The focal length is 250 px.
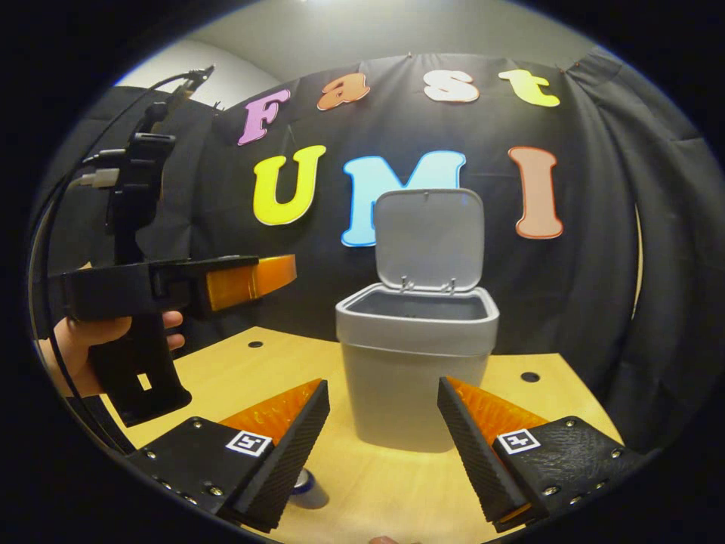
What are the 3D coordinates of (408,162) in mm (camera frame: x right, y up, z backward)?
(120, 347, -597)

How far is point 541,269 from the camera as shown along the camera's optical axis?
1.724 ft

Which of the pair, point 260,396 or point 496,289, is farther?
point 496,289

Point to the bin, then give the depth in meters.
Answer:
[417, 363], 0.245 meters

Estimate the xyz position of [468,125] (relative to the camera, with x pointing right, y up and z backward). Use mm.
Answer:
(293, 487, -526)

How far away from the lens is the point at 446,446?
0.262 meters

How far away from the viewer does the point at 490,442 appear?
6.2cm

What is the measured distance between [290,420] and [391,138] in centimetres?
74.8

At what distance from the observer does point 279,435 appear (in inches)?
2.95

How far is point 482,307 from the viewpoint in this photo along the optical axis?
1.032 ft

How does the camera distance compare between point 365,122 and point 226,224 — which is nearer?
point 365,122

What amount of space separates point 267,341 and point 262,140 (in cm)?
88.4

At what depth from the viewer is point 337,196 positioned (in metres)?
0.678

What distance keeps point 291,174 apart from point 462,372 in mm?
791

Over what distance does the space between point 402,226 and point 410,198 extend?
0.188ft

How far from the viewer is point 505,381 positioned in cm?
45.8

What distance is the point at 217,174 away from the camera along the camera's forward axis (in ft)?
2.691

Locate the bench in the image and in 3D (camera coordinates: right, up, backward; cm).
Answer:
(561, 394), at (46.1, -32.7, -34.7)

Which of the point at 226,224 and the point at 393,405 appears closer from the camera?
the point at 393,405

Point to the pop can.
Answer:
(308, 487)
